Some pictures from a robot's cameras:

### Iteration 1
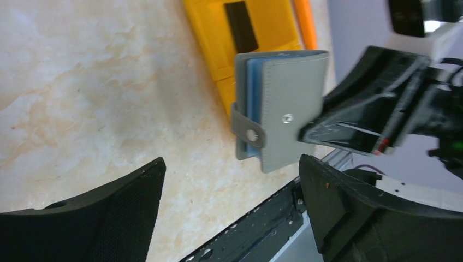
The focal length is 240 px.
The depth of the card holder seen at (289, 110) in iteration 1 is 20.3 centimeters.
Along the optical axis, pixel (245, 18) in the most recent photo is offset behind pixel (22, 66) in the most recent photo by 21.4 centimeters.

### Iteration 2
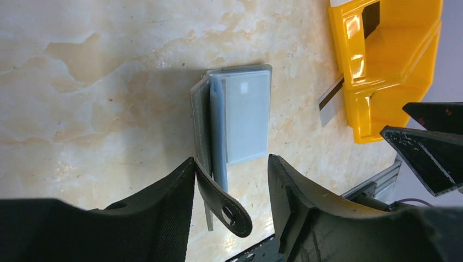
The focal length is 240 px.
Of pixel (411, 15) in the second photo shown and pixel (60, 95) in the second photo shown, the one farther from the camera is pixel (411, 15) in the second photo shown.
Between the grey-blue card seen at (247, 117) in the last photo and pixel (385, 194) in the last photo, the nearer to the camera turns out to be the grey-blue card seen at (247, 117) in the last photo.
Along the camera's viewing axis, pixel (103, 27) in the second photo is 15.3 centimeters out.
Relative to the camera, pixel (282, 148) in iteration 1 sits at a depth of 21.8 centimeters.
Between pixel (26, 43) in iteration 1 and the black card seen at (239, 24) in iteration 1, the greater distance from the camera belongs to the black card seen at (239, 24) in iteration 1.
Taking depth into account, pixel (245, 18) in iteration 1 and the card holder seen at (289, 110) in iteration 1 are 29.1 centimeters apart.
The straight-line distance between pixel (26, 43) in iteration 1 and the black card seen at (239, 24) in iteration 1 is 30.1 centimeters.
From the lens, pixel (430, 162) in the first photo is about 68.0 centimeters away.
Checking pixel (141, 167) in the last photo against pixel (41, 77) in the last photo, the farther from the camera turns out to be pixel (141, 167) in the last photo.
